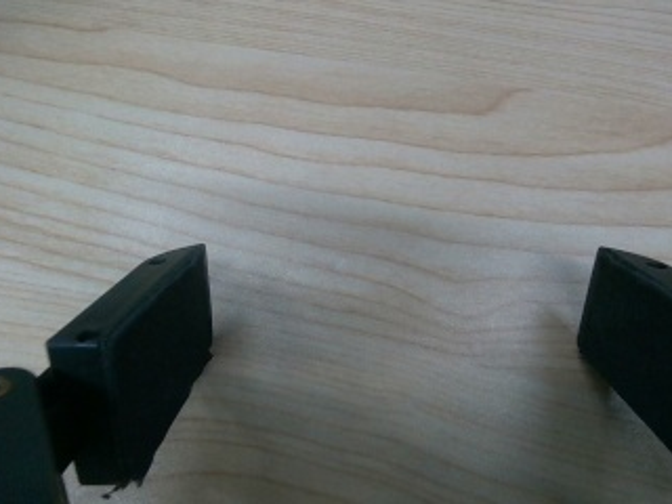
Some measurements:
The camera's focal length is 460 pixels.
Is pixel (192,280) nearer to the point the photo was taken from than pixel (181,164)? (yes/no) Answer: Yes
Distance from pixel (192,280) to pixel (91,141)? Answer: 7.5 cm or so.
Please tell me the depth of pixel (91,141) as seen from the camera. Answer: 13.1 cm or so.
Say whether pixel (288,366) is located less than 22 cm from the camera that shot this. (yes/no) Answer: Yes
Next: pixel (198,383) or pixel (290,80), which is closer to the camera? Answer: Pixel (198,383) is closer.
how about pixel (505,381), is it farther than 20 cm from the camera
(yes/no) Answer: No
